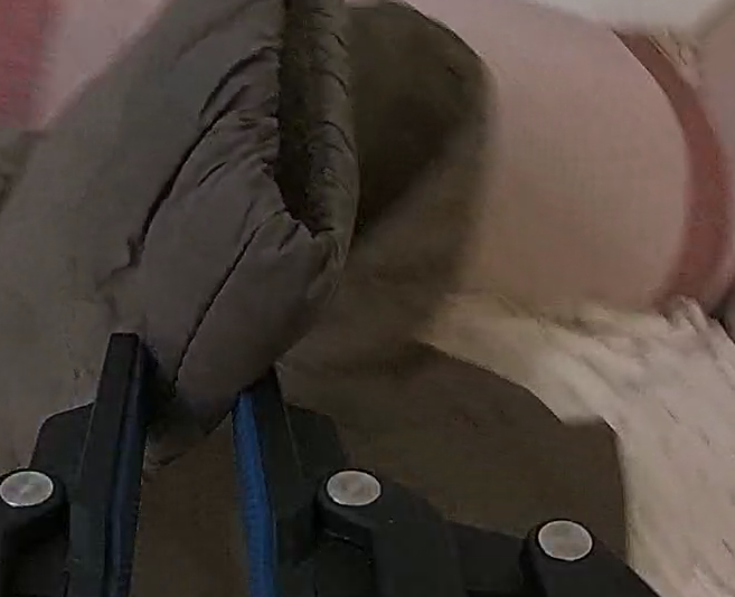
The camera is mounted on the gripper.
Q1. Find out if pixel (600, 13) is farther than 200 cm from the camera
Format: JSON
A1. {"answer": false}

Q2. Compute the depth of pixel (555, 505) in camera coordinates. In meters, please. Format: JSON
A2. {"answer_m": 0.433}

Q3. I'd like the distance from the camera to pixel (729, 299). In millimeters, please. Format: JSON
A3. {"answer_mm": 768}

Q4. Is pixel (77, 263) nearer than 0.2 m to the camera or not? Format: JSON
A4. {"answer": true}

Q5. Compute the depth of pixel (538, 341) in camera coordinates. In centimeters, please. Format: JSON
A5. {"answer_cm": 62.5}

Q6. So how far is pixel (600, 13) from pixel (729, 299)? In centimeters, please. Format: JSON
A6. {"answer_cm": 39.6}

